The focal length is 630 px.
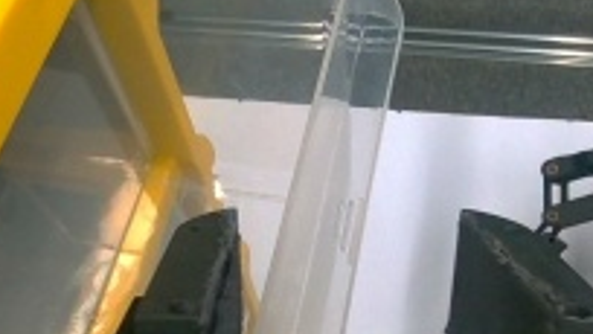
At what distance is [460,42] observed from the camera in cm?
136.7

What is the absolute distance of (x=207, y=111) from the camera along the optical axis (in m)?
0.19

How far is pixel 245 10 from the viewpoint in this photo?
14.9 centimetres

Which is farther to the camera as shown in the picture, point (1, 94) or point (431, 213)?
point (431, 213)

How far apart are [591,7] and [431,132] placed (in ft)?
3.58

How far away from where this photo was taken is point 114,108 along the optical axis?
0.605 feet

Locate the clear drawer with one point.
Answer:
(318,164)

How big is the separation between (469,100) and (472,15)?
8.59 inches

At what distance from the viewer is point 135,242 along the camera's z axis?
0.646 feet

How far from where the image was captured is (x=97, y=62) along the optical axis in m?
0.17

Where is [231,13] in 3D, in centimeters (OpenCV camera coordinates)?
(-1.5, -3.6, 15.0)

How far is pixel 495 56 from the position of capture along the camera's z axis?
1.35 m

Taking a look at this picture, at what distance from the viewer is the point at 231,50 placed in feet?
0.53

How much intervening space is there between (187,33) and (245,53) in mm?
15

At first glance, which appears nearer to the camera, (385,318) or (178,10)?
(178,10)

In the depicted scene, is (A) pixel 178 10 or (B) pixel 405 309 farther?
(B) pixel 405 309

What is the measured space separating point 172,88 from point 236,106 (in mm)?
19

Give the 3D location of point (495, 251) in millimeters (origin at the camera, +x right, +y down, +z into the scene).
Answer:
(28, 12, 87)
